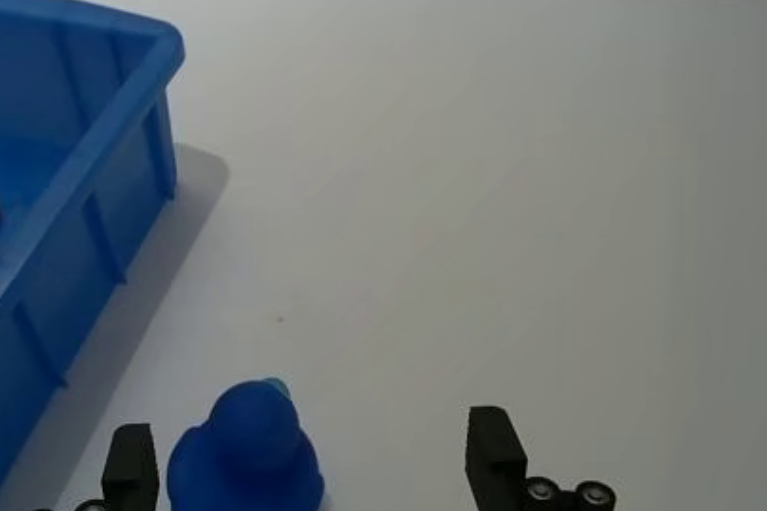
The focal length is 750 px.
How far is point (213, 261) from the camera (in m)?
0.297
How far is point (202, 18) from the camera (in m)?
0.403
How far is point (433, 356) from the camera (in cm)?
27.0
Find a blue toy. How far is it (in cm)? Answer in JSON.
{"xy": [243, 477], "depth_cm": 20.5}
